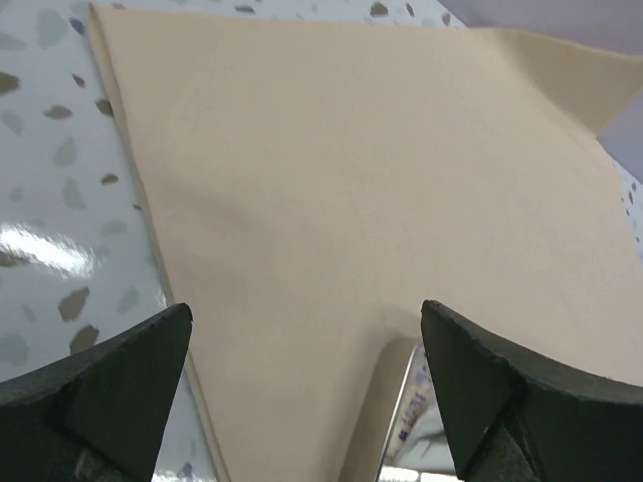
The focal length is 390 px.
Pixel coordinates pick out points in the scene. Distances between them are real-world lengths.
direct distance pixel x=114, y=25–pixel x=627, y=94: 0.571 metres
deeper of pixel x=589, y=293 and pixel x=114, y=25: Pixel x=589, y=293
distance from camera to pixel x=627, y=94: 0.489 metres
